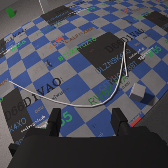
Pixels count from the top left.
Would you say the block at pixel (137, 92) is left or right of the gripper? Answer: Hmm, right.
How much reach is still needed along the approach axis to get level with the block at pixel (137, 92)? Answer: The block at pixel (137, 92): 6.4 centimeters.
